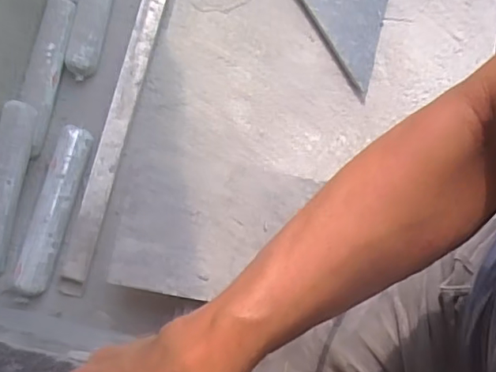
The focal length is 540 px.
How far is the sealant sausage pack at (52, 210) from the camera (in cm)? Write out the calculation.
Opposite edges: (80, 128), (24, 295)
True span ≈ 26.7 cm
Apparent span = √((80 - 24)² + (295 - 128)²) = 176 px
Distance from the camera = focal length × true span / apparent span = 540 × 26.7 / 176 = 81.9 cm
